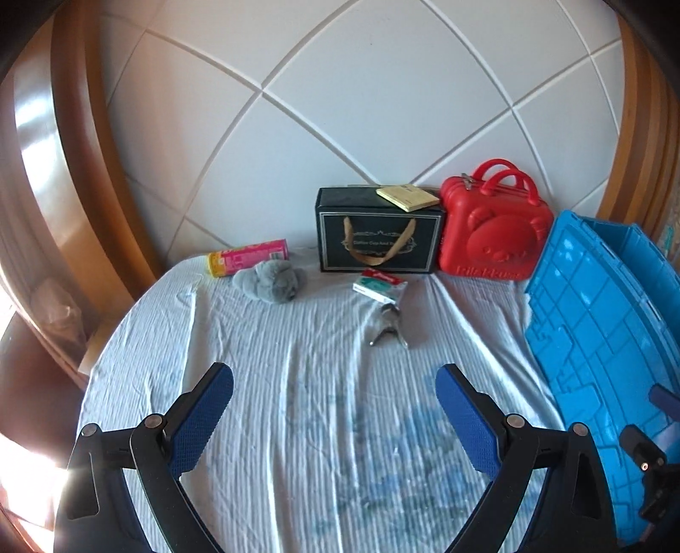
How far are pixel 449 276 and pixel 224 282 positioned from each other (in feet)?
1.901

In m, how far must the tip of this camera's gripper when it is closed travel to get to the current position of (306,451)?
0.318

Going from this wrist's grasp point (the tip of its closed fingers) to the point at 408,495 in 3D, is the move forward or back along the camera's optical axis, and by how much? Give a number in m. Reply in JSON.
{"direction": "forward", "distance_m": 0.166}

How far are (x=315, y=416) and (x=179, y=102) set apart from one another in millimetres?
753

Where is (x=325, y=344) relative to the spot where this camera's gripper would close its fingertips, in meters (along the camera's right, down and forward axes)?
(-0.020, 0.069, 0.373)

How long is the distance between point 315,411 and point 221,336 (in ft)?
0.862

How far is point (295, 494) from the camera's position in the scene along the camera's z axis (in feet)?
0.998

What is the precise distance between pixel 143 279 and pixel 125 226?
0.206m

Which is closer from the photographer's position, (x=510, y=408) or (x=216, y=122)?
(x=510, y=408)

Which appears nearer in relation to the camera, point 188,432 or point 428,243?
point 188,432

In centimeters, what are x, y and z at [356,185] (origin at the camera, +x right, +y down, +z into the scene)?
(5.2, -25.7, 60.6)

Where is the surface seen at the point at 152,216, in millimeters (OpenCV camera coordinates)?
(-577, -234, 659)

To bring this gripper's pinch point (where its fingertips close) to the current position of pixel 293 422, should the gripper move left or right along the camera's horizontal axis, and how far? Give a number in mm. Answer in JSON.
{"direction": "left", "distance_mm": 70}

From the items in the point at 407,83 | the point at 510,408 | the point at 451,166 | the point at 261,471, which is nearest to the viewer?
the point at 261,471

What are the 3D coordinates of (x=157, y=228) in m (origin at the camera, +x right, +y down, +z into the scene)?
(-0.576, -0.203, 0.689)

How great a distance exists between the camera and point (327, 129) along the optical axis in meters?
0.515

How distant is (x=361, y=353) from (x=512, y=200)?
1.528 feet

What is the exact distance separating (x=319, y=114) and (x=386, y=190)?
0.232m

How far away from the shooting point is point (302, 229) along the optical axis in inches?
27.87

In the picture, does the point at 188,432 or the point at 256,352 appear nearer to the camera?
the point at 188,432

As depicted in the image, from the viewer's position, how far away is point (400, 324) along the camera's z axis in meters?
0.530

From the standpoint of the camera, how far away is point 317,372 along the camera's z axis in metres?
0.461

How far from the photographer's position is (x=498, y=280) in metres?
0.610

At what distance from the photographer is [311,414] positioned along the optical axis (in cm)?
40.3

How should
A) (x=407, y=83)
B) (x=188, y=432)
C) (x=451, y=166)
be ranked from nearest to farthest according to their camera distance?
(x=188, y=432) < (x=407, y=83) < (x=451, y=166)

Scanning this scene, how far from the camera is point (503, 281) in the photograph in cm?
60.9

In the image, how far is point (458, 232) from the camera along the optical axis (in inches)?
20.41
